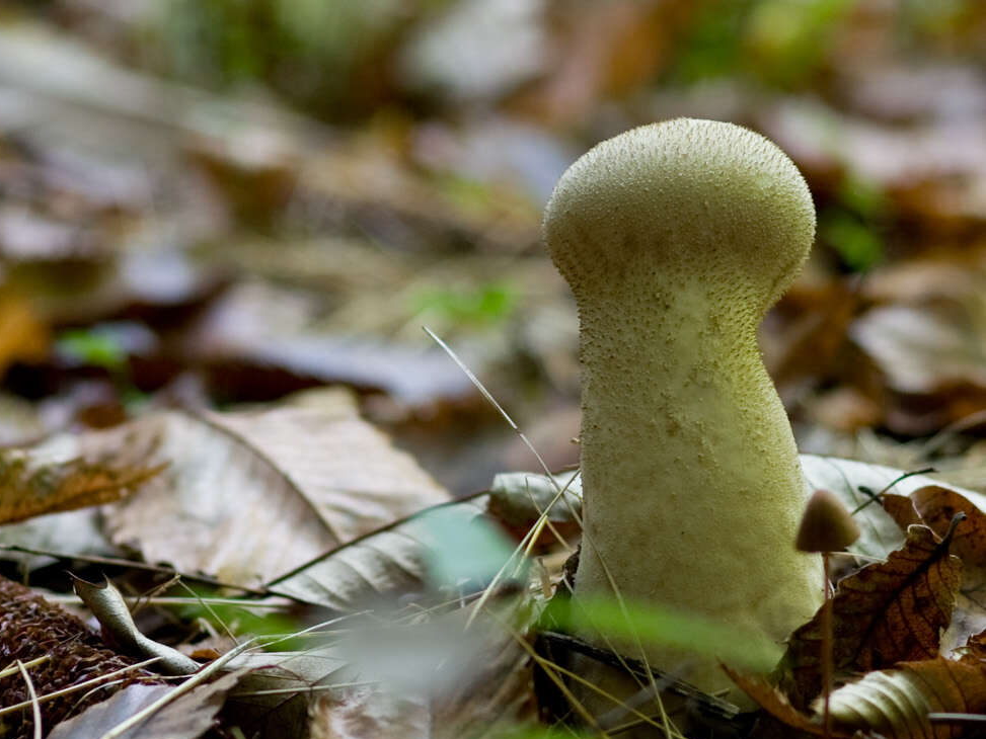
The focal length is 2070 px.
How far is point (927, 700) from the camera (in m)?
0.32
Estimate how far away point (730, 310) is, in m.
0.33
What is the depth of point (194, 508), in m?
0.43
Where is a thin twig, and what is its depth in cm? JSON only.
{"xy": [33, 715], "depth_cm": 33.6}
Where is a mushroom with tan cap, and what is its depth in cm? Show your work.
Pixel: (685, 380)
Edge pixels: (672, 120), (708, 689)
Size in the image = sqrt((708 - 672)**2 + (689 - 120)**2) = 570 px
Physical size ~ 9.1 cm
Distance from the camera = focal length * physical size / size in the image = 2070 * 9.1 / 570 = 33.0 cm
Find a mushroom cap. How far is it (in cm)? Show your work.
Pixel: (684, 215)
Edge pixels: (547, 212), (815, 218)
Size in the image = sqrt((815 - 547)**2 + (218 - 212)**2) = 268 px
Physical size ~ 4.2 cm
Distance from the camera = focal length * physical size / size in the image = 2070 * 4.2 / 268 = 32.4 cm
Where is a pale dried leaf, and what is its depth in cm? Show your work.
Pixel: (268, 491)
Edge pixels: (106, 514), (420, 470)
Size in the image = sqrt((420 - 106)**2 + (514 - 470)**2) = 317 px
Physical size ~ 6.6 cm
Distance from the camera = focal length * physical size / size in the image = 2070 * 6.6 / 317 = 43.1 cm
